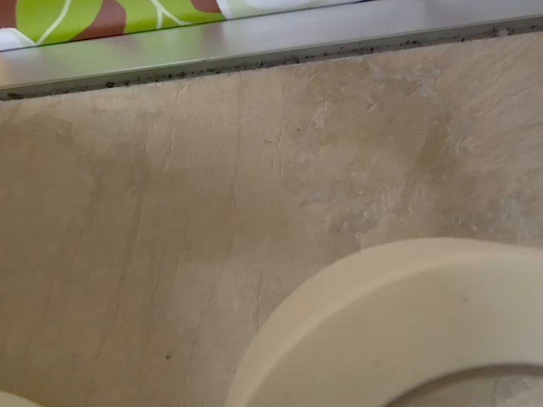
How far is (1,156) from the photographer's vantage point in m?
0.19

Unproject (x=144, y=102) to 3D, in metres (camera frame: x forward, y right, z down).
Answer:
(0.192, -0.064, -0.047)

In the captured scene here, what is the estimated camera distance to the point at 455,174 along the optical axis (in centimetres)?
18.4

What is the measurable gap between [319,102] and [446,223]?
0.261 ft

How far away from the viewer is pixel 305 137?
0.19 metres

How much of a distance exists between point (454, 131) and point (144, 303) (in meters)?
0.16

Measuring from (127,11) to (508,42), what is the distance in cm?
19.7

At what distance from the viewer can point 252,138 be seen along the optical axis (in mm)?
188

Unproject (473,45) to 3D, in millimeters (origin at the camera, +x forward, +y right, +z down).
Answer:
(198, 100, -73)

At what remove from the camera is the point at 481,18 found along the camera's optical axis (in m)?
0.22

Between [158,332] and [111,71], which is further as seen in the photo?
[111,71]

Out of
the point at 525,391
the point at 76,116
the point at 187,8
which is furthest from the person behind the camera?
the point at 187,8

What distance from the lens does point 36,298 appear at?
0.561 ft

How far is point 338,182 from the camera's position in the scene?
18.3 cm

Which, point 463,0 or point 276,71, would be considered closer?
point 276,71

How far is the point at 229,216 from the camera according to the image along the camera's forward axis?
0.18 meters

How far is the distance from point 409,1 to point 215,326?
0.644 ft

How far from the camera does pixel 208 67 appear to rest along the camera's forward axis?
21.7 centimetres

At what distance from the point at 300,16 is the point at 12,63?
167 mm

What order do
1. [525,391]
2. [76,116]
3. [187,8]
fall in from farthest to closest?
[187,8] → [76,116] → [525,391]

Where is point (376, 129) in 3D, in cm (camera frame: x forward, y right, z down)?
(18.9, 5.0, -3.3)

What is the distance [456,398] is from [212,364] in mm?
105

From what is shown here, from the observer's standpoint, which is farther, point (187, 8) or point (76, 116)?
point (187, 8)
